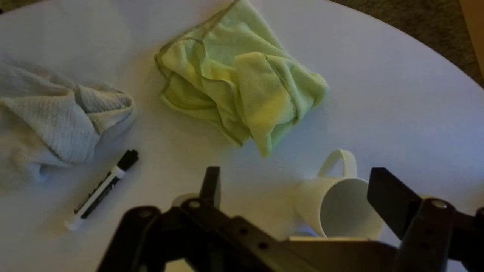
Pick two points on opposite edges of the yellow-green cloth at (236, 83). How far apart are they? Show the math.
True size ≈ 19.9 cm
Edge pixels: (186, 31), (285, 133)
Size in pixels = sqrt((285 - 186)^2 + (133 - 31)^2) = 142 px
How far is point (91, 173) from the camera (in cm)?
36.0
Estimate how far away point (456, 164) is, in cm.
45.6
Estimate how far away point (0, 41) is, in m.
0.35
